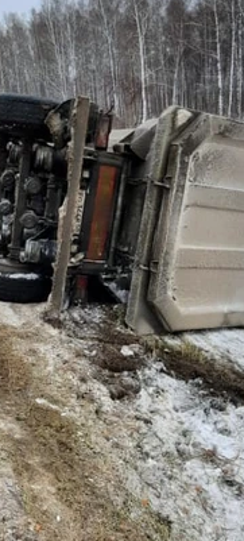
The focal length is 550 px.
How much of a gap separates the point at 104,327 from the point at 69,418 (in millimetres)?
1362

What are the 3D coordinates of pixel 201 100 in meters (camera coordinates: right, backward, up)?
(3.63, -26.65, 7.99)

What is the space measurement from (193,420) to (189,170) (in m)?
1.82

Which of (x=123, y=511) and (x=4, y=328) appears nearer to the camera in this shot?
(x=123, y=511)

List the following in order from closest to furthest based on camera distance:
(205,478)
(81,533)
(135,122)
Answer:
(81,533) < (205,478) < (135,122)

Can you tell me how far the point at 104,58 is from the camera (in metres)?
24.0

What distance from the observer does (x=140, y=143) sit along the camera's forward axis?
4.61 metres

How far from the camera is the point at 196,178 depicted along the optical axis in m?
4.17

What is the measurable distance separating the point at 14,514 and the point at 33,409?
875 mm

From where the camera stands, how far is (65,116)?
4717 millimetres

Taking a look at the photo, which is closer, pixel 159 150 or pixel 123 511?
pixel 123 511

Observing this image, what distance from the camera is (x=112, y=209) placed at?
470 cm

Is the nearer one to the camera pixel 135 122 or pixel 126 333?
pixel 126 333

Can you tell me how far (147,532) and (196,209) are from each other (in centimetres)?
252

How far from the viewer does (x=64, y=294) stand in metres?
4.54

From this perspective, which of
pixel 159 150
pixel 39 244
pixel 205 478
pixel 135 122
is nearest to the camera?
pixel 205 478

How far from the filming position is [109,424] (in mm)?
3040

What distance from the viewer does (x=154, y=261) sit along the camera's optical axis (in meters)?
4.18

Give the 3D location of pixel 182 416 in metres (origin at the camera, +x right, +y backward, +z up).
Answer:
(0.34, -3.25, -0.84)

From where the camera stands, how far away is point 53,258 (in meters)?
4.87

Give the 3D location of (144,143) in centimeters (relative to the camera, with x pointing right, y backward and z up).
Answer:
(17, -460, 104)

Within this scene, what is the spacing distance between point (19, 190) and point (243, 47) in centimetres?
1890

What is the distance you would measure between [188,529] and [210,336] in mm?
2202
